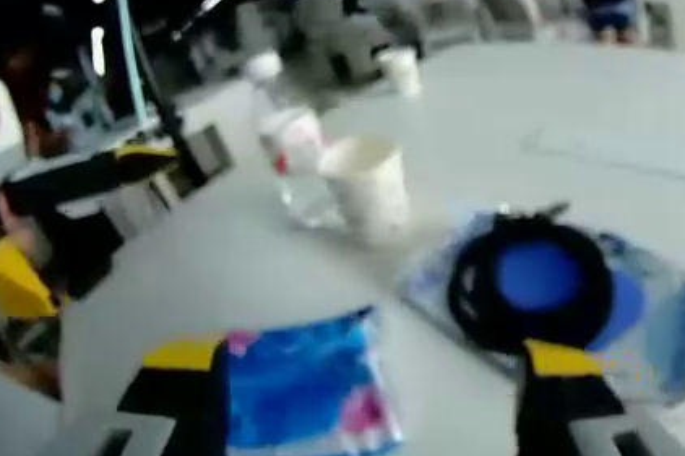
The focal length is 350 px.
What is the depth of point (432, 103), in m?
0.57
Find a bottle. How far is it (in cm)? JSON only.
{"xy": [288, 122], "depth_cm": 29.9}
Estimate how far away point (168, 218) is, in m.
0.50
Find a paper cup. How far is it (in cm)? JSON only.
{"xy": [370, 219], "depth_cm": 27.2}
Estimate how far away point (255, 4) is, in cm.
451.9
